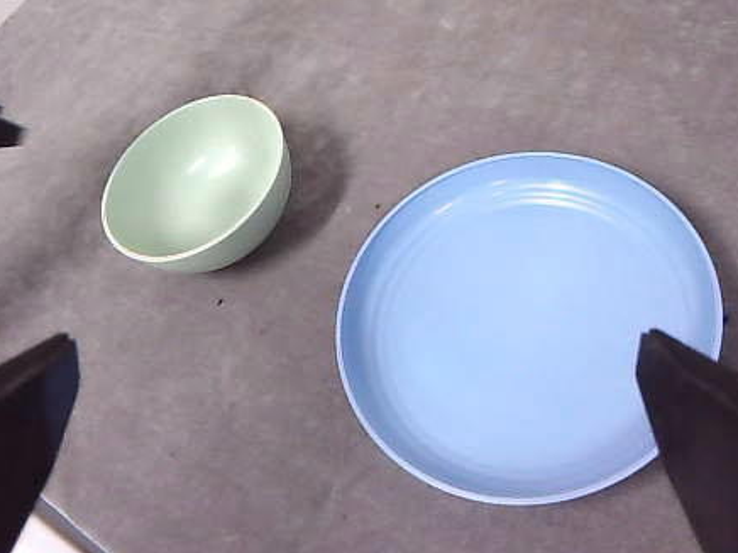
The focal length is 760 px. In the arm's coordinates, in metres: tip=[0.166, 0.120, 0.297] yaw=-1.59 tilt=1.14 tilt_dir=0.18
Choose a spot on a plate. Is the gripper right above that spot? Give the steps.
Plate: at (530, 322)
Where the gripper would land: below the image
Error right in the image: about -0.011 m
Error up in the image: about 0.157 m
Image right, in the arm's axes = (cos(yaw), sin(yaw)) = (cos(-1.59), sin(-1.59)) = (-0.019, -1.000)
Image up, in the arm's axes = (-sin(yaw), cos(yaw)) = (1.000, -0.019)
Move = error right * image right + error up * image up = -0.011 * (-0.019, -1.000) + 0.157 * (1.000, -0.019) = (0.157, 0.008) m
New position = tip + move = (0.166, 0.120) + (0.157, 0.008) = (0.323, 0.128) m
Distance to move = sqrt(0.157^2 + 0.008^2) = 0.157 m
Lined up (within 0.02 m)? 0.157 >= 0.02, so no
